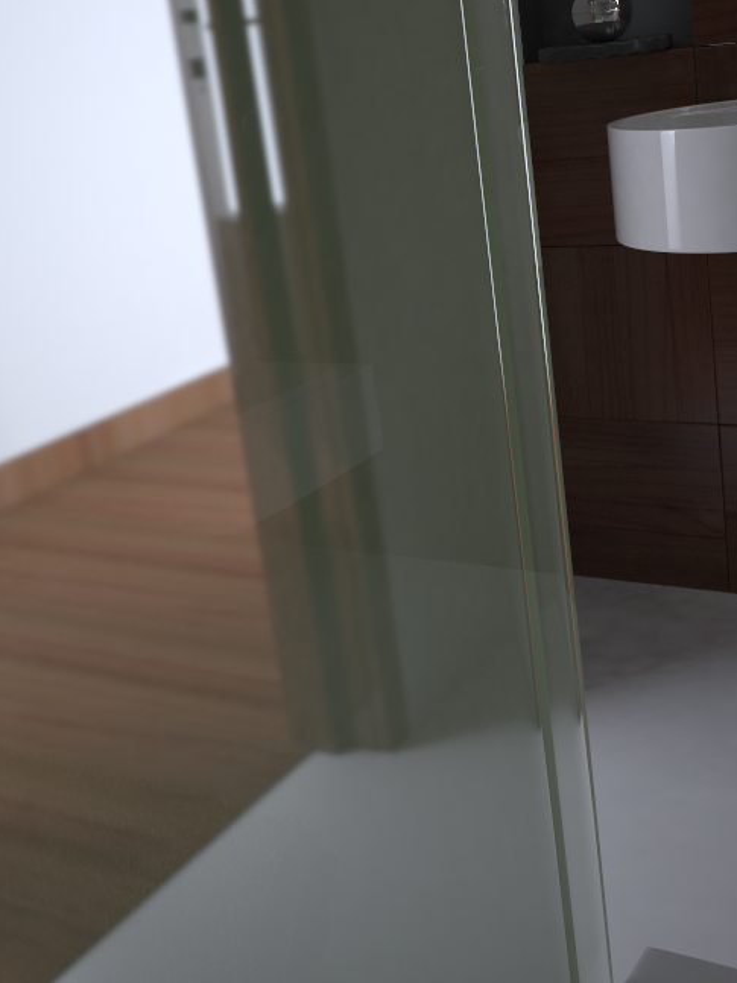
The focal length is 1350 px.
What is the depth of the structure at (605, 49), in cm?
223.5
